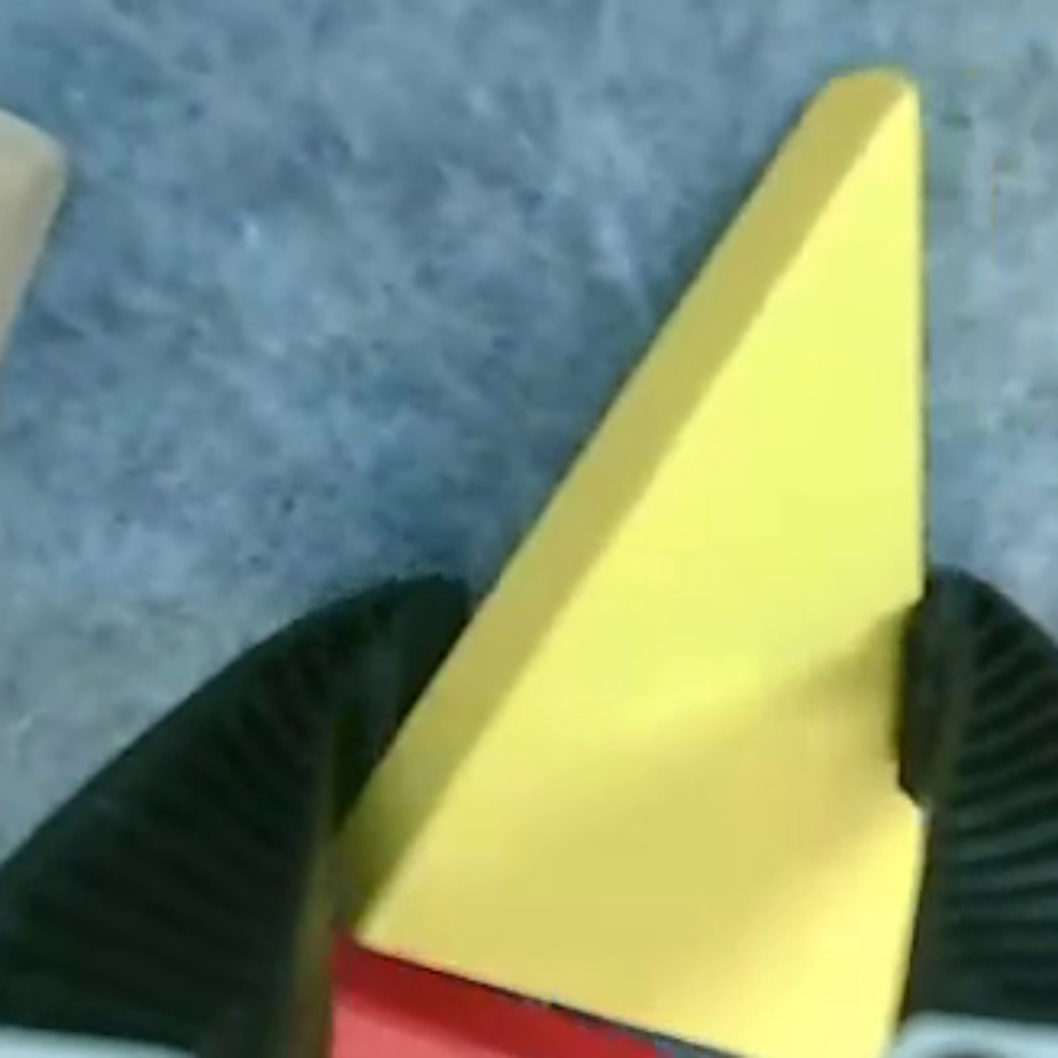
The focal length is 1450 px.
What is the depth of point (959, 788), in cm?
9.3
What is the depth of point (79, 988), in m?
0.079
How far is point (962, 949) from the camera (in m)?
0.082
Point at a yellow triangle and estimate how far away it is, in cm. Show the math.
Position in the image: (633, 817)
Opposite edges: (595, 1011), (860, 77)
Size in pixels = √((860 - 595)² + (1011 - 77)²) = 971 px
Physical size ≈ 7.0 cm
Distance = focal length · physical size / size in pixels = 1450 · 7.0 / 971 = 10.5 cm
